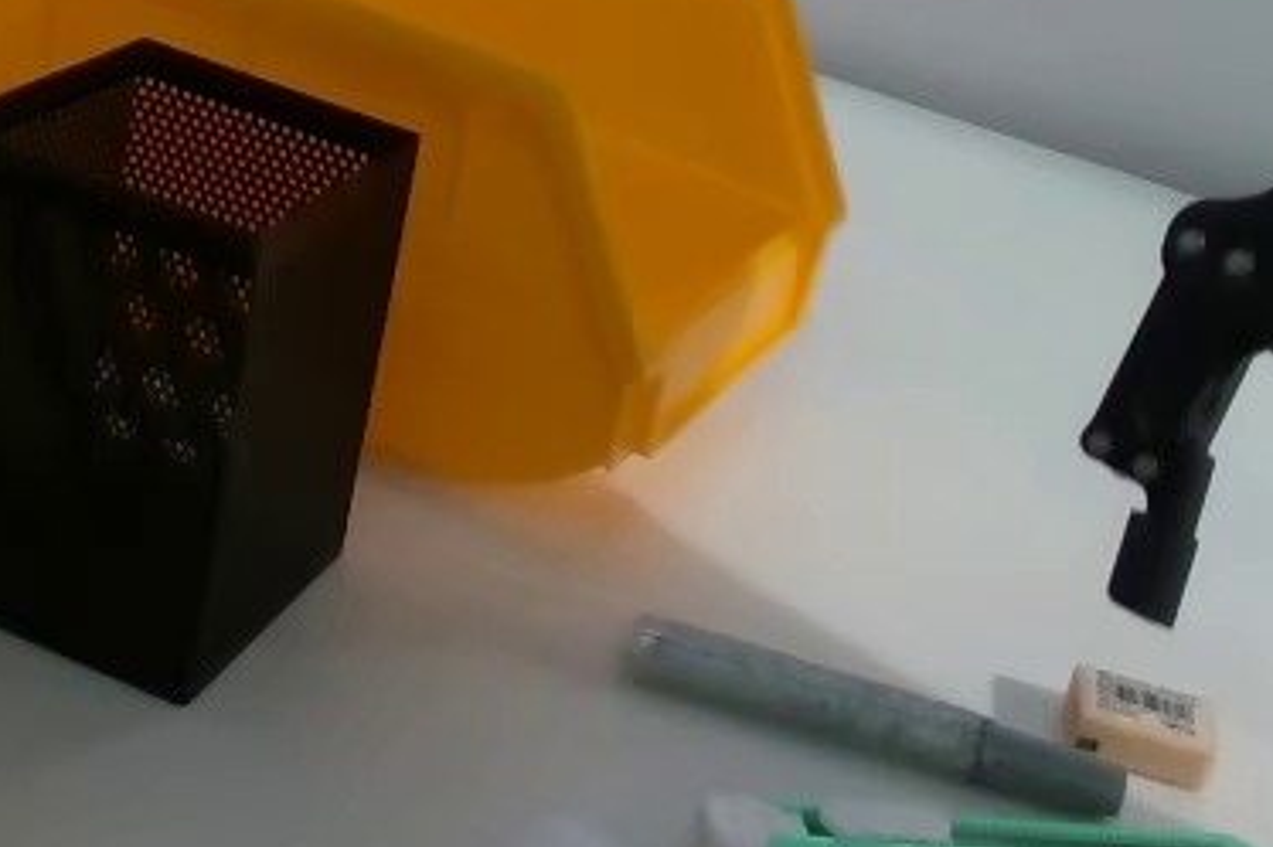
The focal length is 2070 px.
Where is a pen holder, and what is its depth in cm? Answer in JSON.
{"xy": [161, 375], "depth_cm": 40.4}
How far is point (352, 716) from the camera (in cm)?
43.5
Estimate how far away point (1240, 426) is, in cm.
66.3
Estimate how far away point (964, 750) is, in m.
0.454
